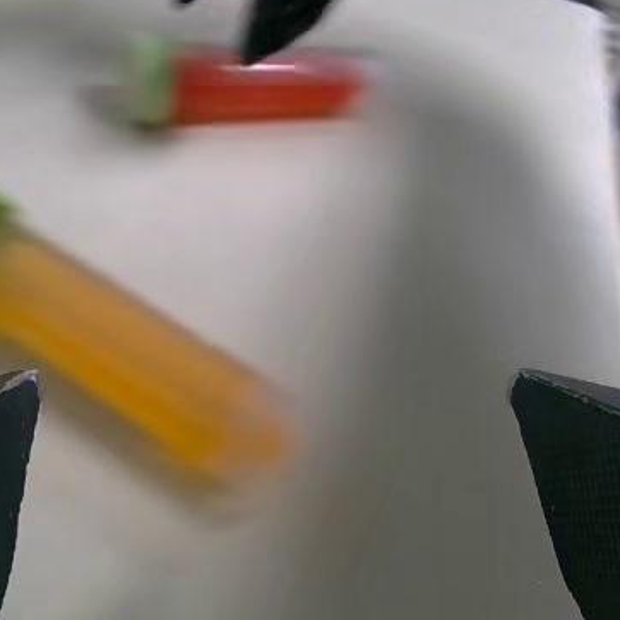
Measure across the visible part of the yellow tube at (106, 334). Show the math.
True span ≈ 2.8 cm
Edge pixels: (73, 383), (133, 296)
Apparent span = √((133 - 73)² + (383 - 296)²) = 106 px
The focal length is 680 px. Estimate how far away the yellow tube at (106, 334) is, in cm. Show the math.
Distance from the camera = focal length × true span / apparent span = 680 × 2.8 / 106 = 18.0 cm
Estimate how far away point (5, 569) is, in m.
0.08
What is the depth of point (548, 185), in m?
0.30
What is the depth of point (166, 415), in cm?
16.2
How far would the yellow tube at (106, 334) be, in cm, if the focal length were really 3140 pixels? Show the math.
Distance from the camera = focal length × true span / apparent span = 3140 × 2.8 / 106 = 82.9 cm
